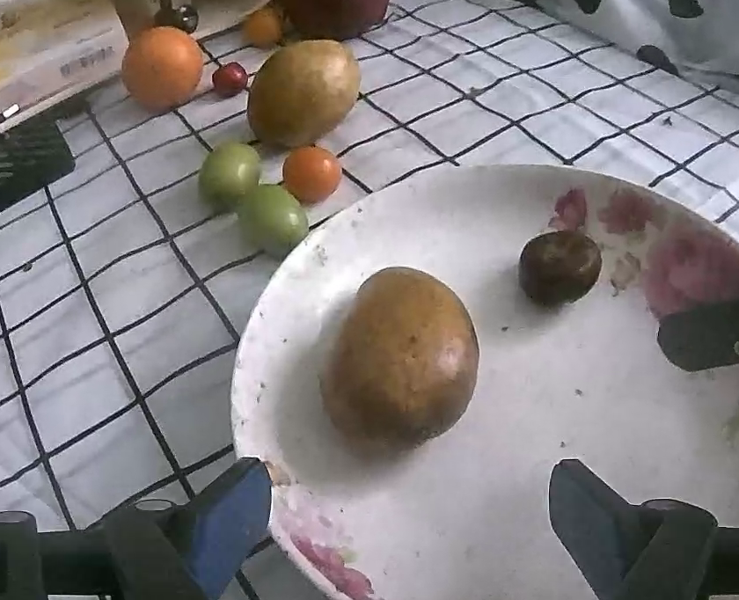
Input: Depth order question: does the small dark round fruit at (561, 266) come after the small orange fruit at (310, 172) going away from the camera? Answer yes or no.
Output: no
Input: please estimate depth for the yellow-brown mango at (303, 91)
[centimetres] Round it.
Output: 32 cm, roughly.
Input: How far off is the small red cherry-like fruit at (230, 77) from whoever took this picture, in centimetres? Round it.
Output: Close to 39 cm.
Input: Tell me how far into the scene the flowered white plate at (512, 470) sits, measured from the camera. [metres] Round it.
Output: Approximately 0.21 m.
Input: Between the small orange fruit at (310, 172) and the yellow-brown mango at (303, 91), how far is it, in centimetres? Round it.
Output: About 5 cm.
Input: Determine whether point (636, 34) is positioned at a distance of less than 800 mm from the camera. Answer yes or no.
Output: yes
